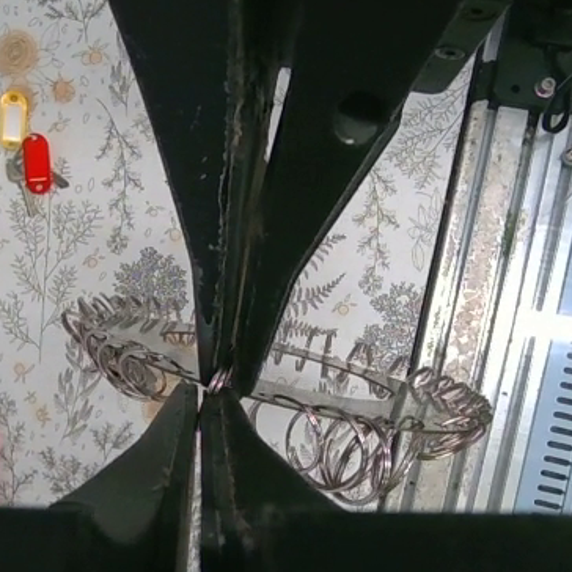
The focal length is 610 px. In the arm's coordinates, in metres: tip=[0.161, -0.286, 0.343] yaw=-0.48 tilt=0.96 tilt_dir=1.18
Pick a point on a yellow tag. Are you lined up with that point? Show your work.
Yellow tag: pixel (13, 107)
Going straight down, the gripper lands at: (255, 374)
Offset right in the picture ≈ -0.199 m
Offset up in the picture ≈ 0.218 m
Picture right, in the arm's axes = (cos(yaw), sin(yaw)) = (cos(-0.48), sin(-0.48)) = (0.887, -0.462)
Picture up, in the arm's axes = (-sin(yaw), cos(yaw)) = (0.462, 0.887)
Move = offset right × picture right + offset up × picture up = -0.199 × (0.887, -0.462) + 0.218 × (0.462, 0.887) = (-0.076, 0.285) m
New position = tip + move = (0.161, -0.286) + (-0.076, 0.285) = (0.085, -0.001) m
Length of the move = √((-0.076)² + 0.285²) = 0.295 m
Lined up (within 0.02 m)? 0.295 ≥ 0.02, so no
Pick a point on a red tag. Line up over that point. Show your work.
Red tag: pixel (38, 170)
Going straight down, the gripper lands at: (255, 374)
Offset right in the picture ≈ -0.175 m
Offset up in the picture ≈ 0.164 m
Picture right, in the arm's axes = (cos(yaw), sin(yaw)) = (cos(-0.48), sin(-0.48)) = (0.887, -0.462)
Picture up, in the arm's axes = (-sin(yaw), cos(yaw)) = (0.462, 0.887)
Move = offset right × picture right + offset up × picture up = -0.175 × (0.887, -0.462) + 0.164 × (0.462, 0.887) = (-0.079, 0.226) m
New position = tip + move = (0.161, -0.286) + (-0.079, 0.226) = (0.082, -0.060) m
Length of the move = √((-0.079)² + 0.226²) = 0.239 m
Lined up to begin with (within 0.02 m)? 0.239 ≥ 0.02, so no
